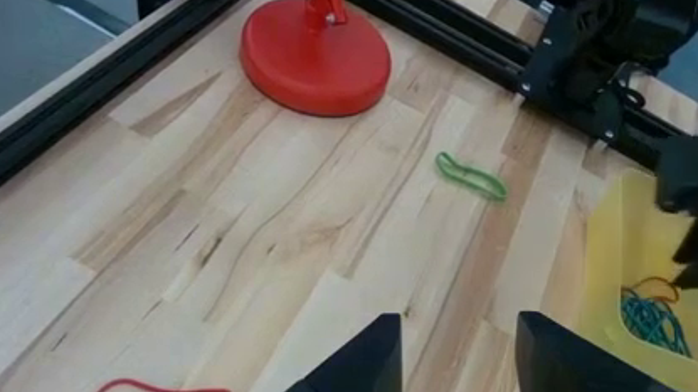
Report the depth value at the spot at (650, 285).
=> 49.8 cm.
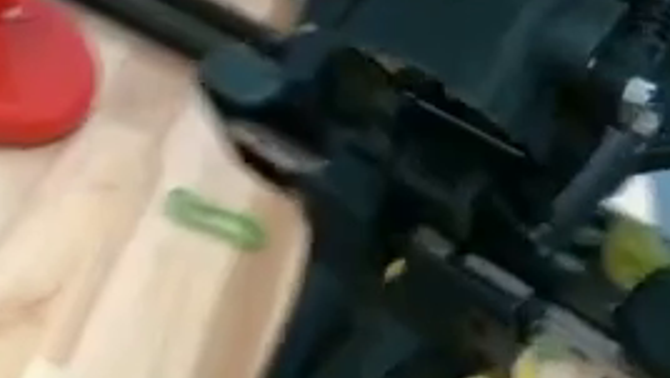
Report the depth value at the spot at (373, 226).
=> 22.0 cm.
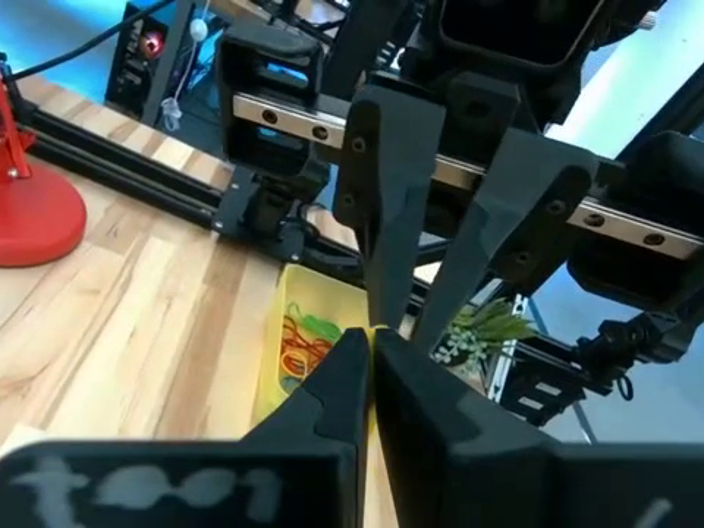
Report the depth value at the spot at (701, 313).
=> 63.9 cm.
